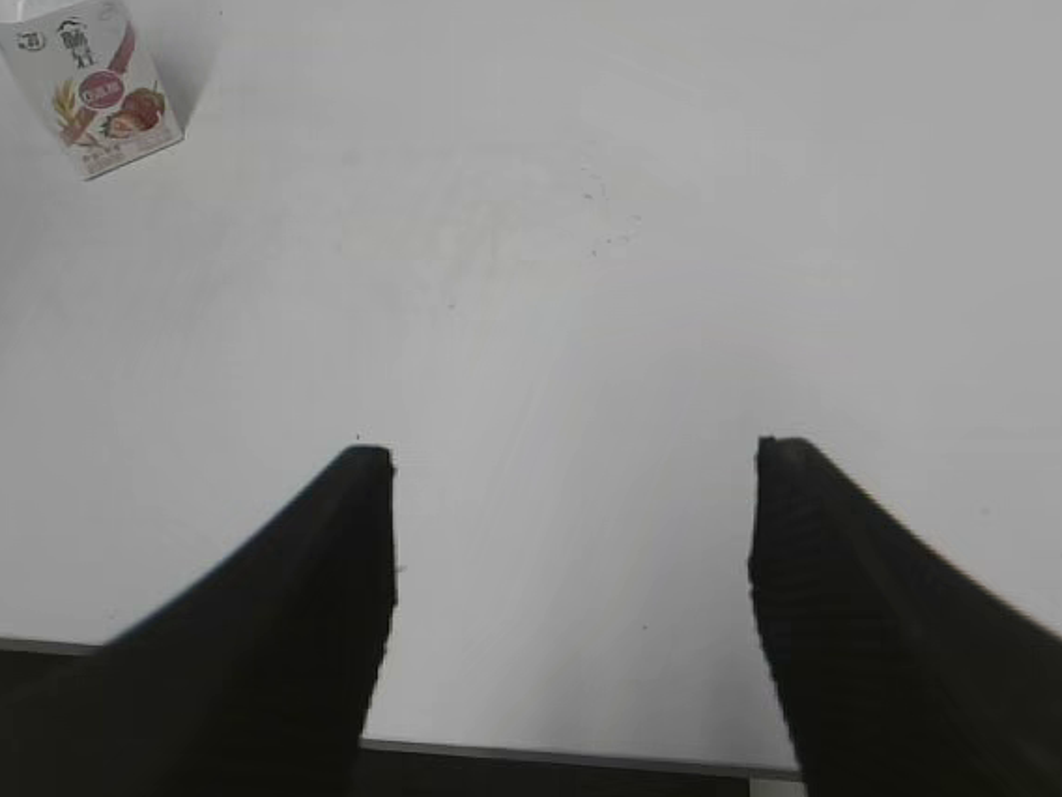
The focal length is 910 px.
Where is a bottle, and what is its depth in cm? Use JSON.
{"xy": [79, 66], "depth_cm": 40.1}
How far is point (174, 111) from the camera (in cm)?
50.8
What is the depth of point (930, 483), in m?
0.380
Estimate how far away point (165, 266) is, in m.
0.442
